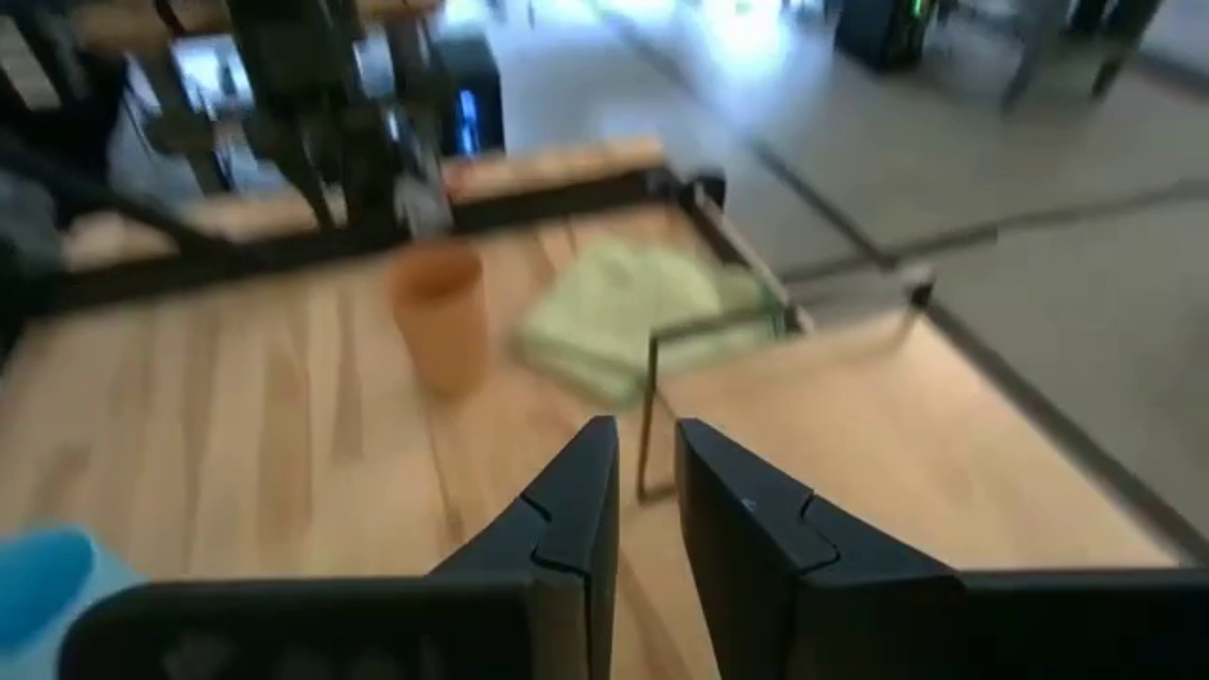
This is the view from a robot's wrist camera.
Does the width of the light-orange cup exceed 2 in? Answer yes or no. yes
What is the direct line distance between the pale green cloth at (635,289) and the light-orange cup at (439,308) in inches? 9.0 in
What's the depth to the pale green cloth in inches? 25.5 in
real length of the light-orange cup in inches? 5.6 in
